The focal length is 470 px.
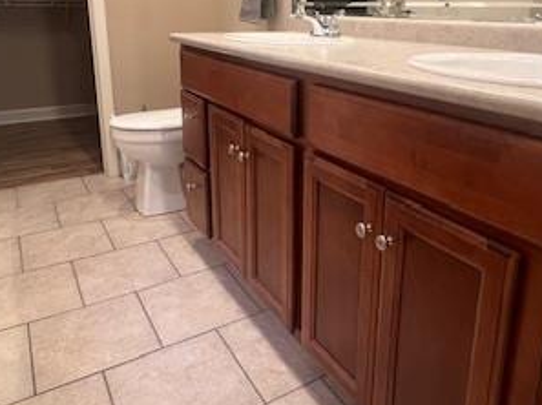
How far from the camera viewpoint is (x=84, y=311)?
5.47 ft

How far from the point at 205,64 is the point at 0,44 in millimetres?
3070

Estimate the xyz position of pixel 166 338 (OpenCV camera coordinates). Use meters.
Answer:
(-0.31, 0.40, 1.54)

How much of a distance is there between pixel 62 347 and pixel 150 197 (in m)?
0.92

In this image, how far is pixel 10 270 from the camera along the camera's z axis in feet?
6.23

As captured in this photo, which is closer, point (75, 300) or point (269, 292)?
point (269, 292)

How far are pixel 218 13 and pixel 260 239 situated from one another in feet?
5.70

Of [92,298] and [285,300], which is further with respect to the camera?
[92,298]

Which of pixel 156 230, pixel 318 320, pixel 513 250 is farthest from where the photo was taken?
pixel 156 230

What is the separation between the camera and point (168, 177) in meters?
2.32

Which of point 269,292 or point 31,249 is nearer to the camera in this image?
point 269,292

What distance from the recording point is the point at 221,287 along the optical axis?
178 centimetres

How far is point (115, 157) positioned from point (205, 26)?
36.5 inches

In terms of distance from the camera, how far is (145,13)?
2.50 metres

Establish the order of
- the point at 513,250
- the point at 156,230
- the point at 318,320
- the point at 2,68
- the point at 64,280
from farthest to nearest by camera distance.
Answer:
the point at 2,68 → the point at 156,230 → the point at 64,280 → the point at 318,320 → the point at 513,250

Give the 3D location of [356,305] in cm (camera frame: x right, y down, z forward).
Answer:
(19, 21, 104)

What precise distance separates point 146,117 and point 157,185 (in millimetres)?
329

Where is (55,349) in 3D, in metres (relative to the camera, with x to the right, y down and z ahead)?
(-0.63, 0.41, 1.51)

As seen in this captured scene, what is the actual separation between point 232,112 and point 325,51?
37 cm

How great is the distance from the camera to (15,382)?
4.60ft

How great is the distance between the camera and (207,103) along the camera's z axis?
157cm

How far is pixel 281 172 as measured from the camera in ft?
3.93

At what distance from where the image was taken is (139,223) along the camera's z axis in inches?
88.7
